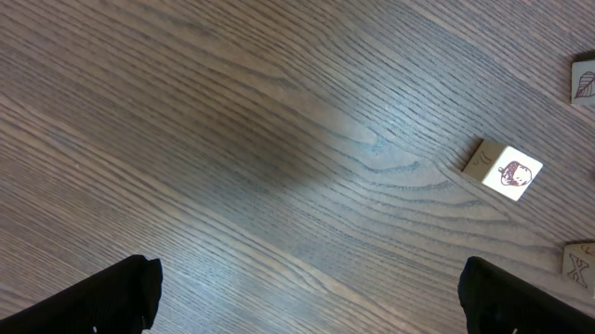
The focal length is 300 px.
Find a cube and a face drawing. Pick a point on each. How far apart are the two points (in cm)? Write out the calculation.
Cube: at (500, 166), depth ≈ 20.6 cm
Face drawing: at (517, 176), depth ≈ 20.7 cm
Offset in the image plane ≈ 1.4 cm
Depth offset = 20.7 − 20.6 = 0.1 cm
Distance = √(offset in the image plane² + depth offset²) = √(1.4² + 0.1²) = 1.4 cm
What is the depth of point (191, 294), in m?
0.267
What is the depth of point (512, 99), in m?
0.225
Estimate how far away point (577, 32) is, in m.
0.213
